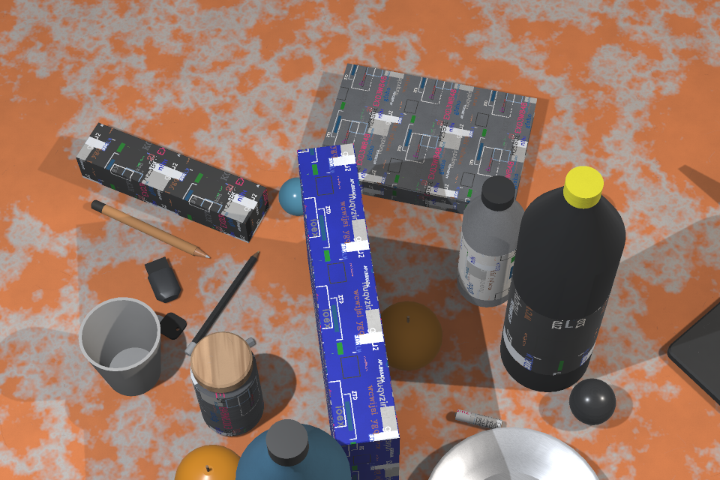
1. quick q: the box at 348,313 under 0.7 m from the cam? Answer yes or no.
no
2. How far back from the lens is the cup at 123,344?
Roughly 1.36 m.
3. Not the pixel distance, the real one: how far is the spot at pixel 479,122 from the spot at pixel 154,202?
0.35 m or so.
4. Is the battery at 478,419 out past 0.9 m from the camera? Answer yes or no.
yes
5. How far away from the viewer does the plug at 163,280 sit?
Approximately 1.39 m.
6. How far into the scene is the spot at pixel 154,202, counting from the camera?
That's 1.45 m.
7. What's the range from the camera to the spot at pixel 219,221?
I'd say 1.42 m.
